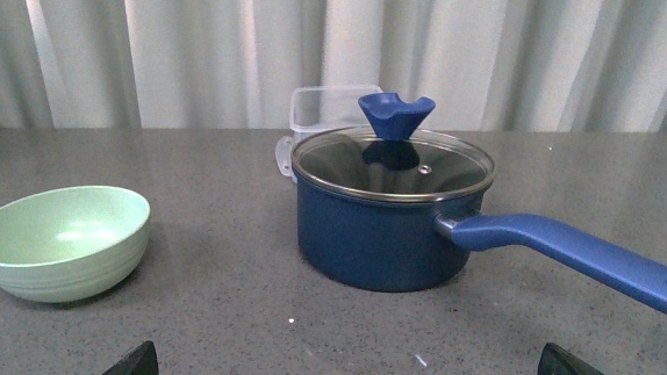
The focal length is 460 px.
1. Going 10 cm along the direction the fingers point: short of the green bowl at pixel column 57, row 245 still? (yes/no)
Yes
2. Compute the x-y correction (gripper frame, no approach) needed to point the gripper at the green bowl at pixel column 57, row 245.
To line the gripper up with the green bowl at pixel column 57, row 245 in its own frame, it should move 0.229 m left and 0.134 m down.
